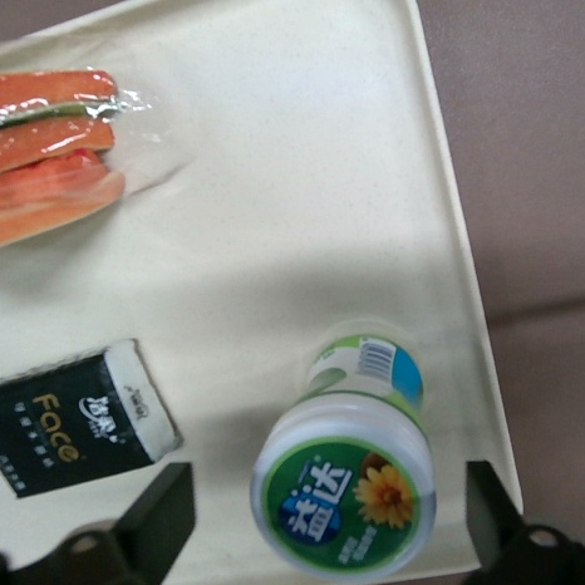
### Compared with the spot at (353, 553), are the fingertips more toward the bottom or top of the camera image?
Top.

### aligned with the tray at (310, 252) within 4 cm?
No.

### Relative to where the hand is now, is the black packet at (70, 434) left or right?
left

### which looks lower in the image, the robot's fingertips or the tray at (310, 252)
The robot's fingertips.

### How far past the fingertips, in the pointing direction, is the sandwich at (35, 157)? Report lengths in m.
0.021

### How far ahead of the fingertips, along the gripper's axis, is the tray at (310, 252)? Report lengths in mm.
57

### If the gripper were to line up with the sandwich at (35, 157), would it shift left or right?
left

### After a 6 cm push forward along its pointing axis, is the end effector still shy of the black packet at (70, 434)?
No.

